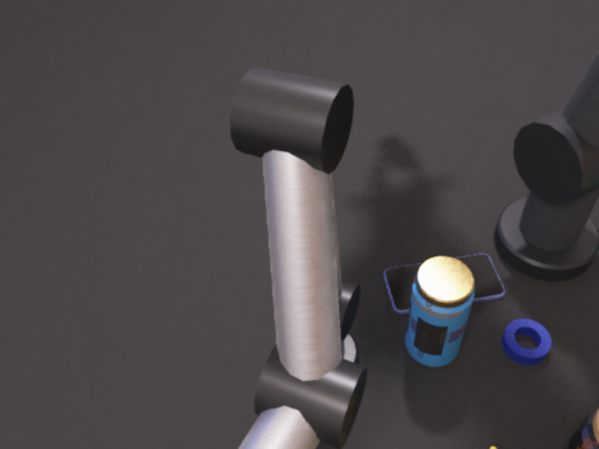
Measure the straight-line distance from the spot at x=91, y=185 to the jar at x=439, y=310. A rough figure will do.
approximately 652 mm
Measure the straight-line distance from the spot at x=417, y=438 to the spot at x=507, y=97. A rough figure will do.
approximately 680 mm
Measure the straight-line distance from the spot at x=443, y=360 to the spot at x=503, y=224. A rough figure will do.
approximately 234 mm
Measure the straight-line distance from the spot at x=254, y=162 to the spot at x=575, y=232. A rough figure will do.
approximately 521 mm
I wonder if the jar at x=439, y=310 is further away from the camera than the spot at x=507, y=97.
no
